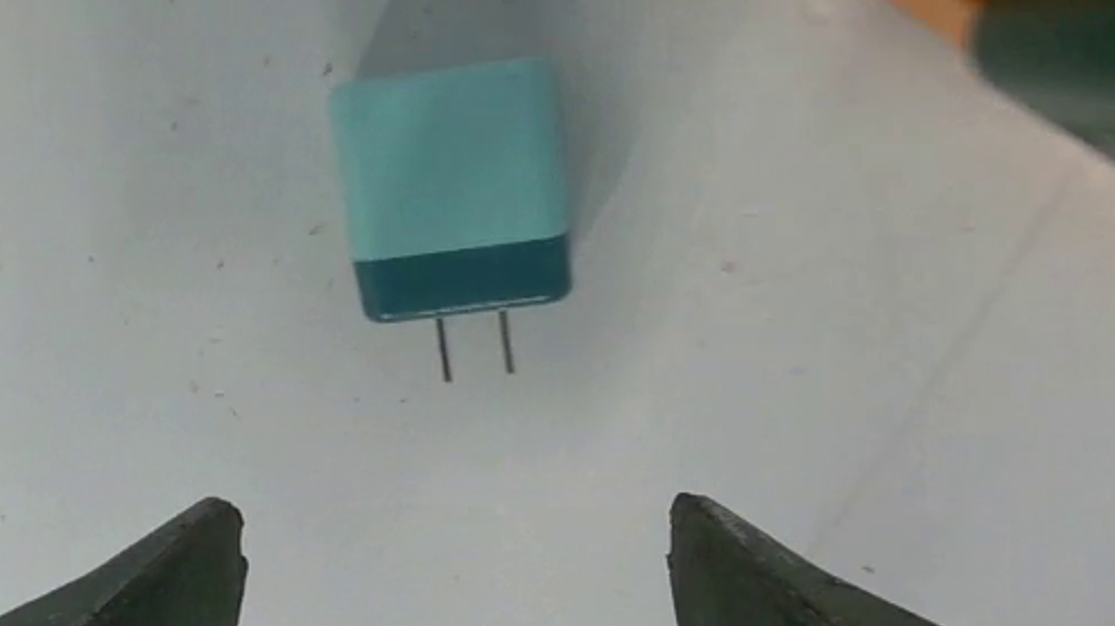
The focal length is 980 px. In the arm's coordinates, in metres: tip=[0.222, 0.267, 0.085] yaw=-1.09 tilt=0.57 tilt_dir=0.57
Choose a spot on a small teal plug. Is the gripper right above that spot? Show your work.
Small teal plug: at (446, 132)
Where the gripper would land: (474, 378)
Gap right in the image ≈ -0.004 m
Gap up in the image ≈ 0.055 m
Image right, in the arm's axes = (cos(yaw), sin(yaw)) = (cos(-1.09), sin(-1.09)) = (0.462, -0.887)
Image up, in the arm's axes = (-sin(yaw), cos(yaw)) = (0.887, 0.462)
Move = gap right × image right + gap up × image up = -0.004 × (0.462, -0.887) + 0.055 × (0.887, 0.462) = (0.047, 0.029) m
Goal = tip + move = (0.222, 0.267) + (0.047, 0.029) = (0.269, 0.296) m
Length of the move = √(0.047² + 0.029²) = 0.055 m
Lined up (within 0.02 m)? 0.055 ≥ 0.02, so no
